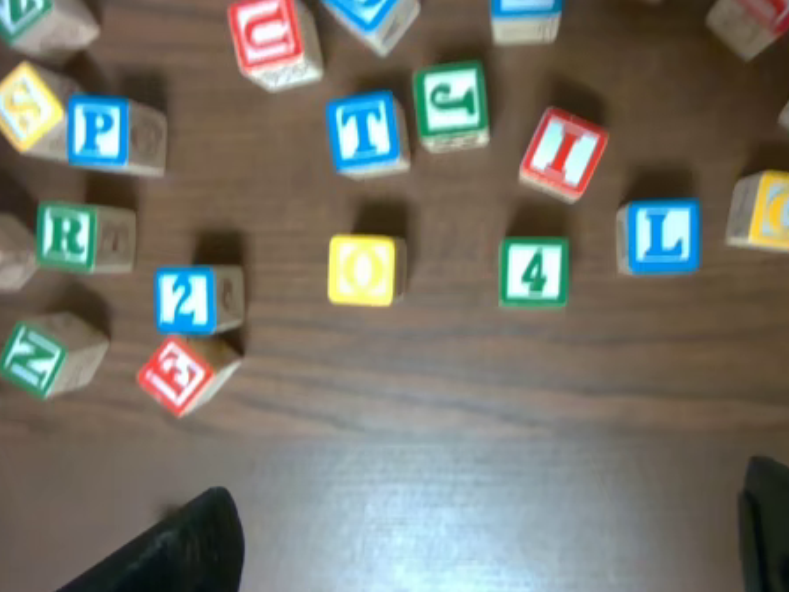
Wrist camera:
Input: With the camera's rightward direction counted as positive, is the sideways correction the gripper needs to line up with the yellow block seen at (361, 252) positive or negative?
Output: negative
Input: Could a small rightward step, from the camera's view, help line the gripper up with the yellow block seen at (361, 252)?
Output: no
